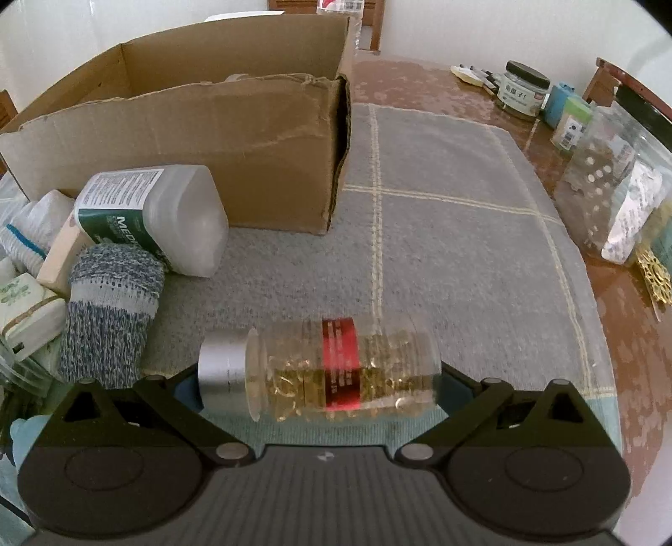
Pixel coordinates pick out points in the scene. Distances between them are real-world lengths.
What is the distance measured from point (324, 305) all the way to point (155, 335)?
0.323 ft

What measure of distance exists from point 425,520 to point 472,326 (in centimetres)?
14.6

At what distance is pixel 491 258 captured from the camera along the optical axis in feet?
0.630

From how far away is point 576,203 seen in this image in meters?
0.213

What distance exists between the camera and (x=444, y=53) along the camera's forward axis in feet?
2.719

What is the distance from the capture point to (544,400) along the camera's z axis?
0.216 feet

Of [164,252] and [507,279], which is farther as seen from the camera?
[507,279]

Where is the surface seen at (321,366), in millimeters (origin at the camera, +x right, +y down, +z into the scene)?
(-1, 27, 107)

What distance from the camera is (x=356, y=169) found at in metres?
0.238

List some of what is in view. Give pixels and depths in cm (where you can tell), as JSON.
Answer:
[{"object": "plastic bag", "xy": [618, 198]}, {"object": "box", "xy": [189, 151], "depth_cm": 14.1}]

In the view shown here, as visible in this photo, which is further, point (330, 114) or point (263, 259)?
point (263, 259)

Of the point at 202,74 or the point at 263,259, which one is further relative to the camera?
the point at 202,74

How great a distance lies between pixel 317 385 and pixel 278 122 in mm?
114

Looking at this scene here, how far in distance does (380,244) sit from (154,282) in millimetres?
136

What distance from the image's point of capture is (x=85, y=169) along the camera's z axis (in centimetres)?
15.1

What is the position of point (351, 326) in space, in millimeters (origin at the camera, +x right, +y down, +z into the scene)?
(10, 15, 119)

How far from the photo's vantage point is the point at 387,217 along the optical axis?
209 mm

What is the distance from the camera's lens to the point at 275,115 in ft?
0.410
